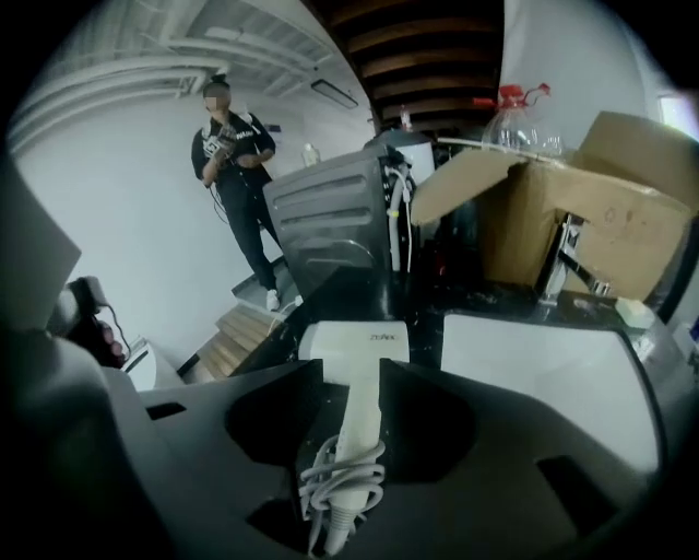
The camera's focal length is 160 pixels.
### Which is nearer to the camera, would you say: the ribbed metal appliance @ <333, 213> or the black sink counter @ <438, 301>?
The black sink counter

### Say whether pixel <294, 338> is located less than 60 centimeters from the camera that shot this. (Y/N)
Y

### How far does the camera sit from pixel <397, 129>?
87.0 centimeters

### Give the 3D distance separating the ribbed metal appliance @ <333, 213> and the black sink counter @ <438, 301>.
41.8 centimeters

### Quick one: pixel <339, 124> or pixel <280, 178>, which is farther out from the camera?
Pixel <339, 124>

